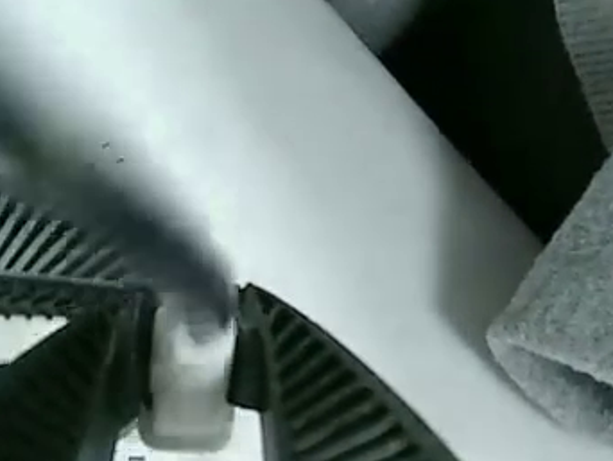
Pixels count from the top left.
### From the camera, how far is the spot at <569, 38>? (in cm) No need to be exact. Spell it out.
Forty-seven centimetres.

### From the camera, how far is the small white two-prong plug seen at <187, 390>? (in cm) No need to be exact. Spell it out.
Twelve centimetres.

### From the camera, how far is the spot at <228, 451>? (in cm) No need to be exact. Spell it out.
Thirty-seven centimetres.

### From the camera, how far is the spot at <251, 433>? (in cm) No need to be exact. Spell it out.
Thirty-eight centimetres.

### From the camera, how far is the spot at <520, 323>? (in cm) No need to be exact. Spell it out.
Forty-two centimetres.

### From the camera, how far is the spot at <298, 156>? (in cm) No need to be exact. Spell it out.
Forty-eight centimetres.

